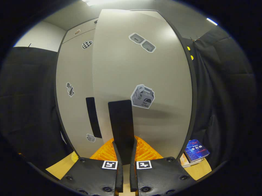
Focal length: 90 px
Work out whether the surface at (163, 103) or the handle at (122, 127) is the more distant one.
The surface at (163, 103)
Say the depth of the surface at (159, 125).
0.146 metres
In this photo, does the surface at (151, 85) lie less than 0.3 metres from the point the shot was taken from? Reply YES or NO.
YES
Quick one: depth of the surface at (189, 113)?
0.138 metres
